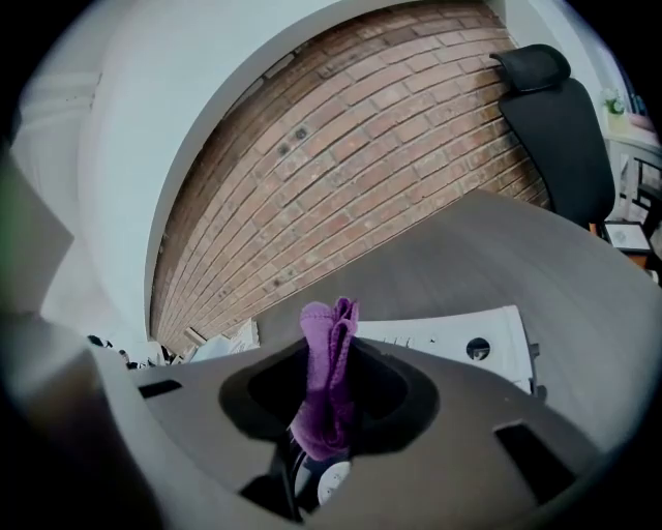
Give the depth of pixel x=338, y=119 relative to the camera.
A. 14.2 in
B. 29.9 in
A.
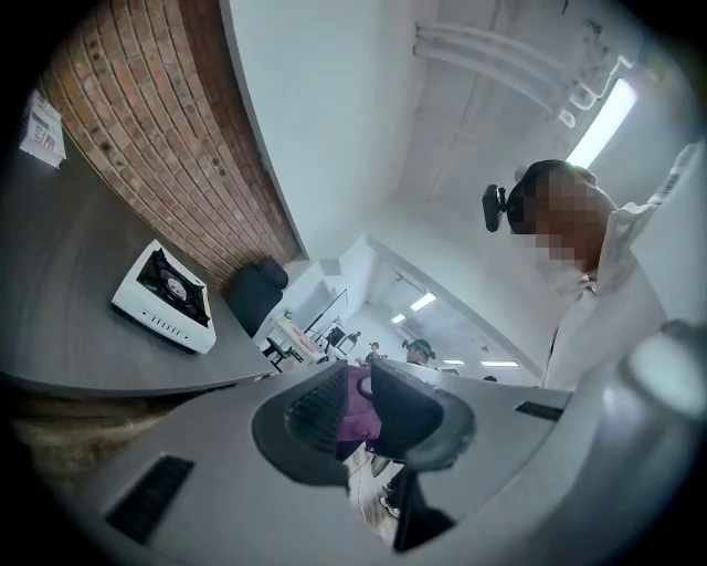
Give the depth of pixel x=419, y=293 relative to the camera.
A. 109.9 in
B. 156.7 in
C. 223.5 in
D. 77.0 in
B.
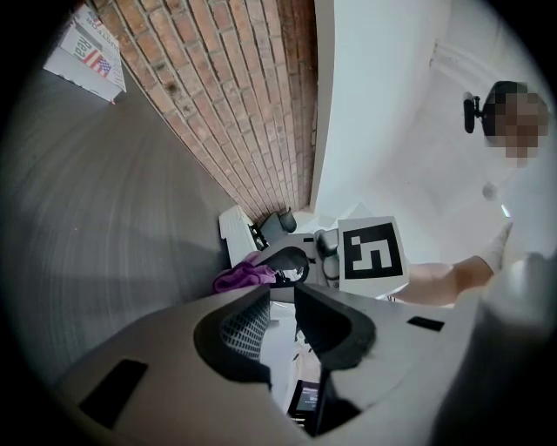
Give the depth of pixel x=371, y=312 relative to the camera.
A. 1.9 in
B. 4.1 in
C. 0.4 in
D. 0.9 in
A.
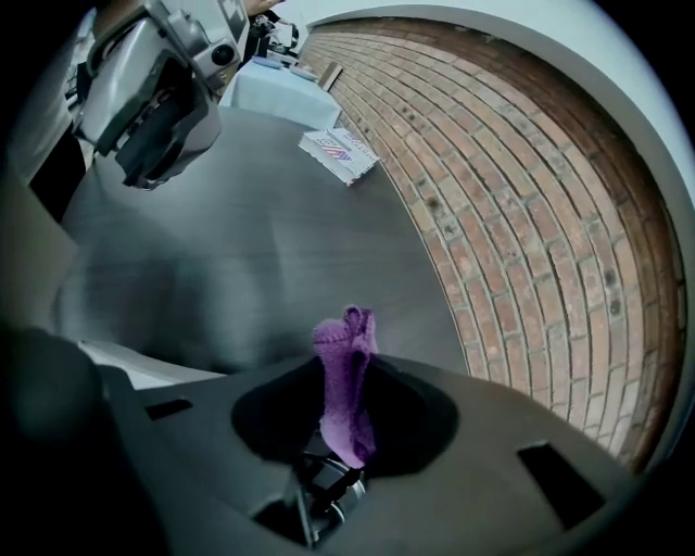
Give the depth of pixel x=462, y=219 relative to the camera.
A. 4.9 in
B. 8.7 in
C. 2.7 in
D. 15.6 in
D.
